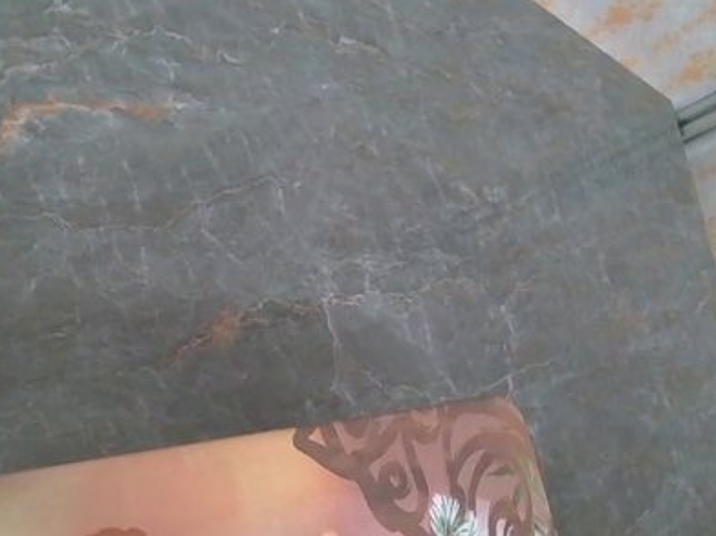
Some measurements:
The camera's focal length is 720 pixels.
> closest to cam between pixel (610, 220) and pixel (488, 138)?
Pixel (488, 138).
> which of pixel (519, 361) and pixel (213, 344) does the camera see from farther away
Pixel (519, 361).
> Depth of pixel (506, 74) from the viewer? In cm, please.
55.8cm.
> Determine the distance from pixel (488, 138) to pixel (240, 156). In cm, please.
22.1cm.
